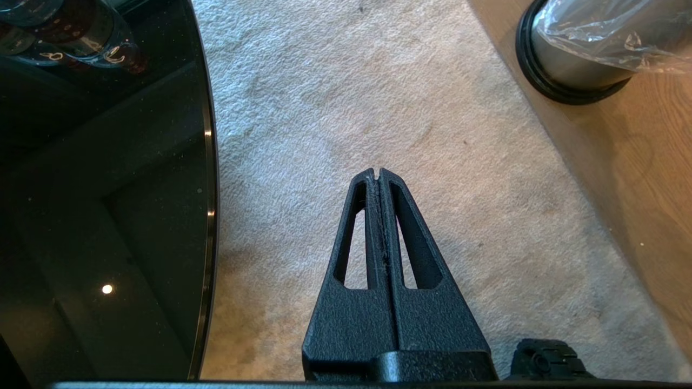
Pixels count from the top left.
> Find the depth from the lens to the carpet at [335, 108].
I'd estimate 26 inches.
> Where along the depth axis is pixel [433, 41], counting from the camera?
About 26 inches from the camera.
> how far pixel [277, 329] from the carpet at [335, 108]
Just about 16 inches.
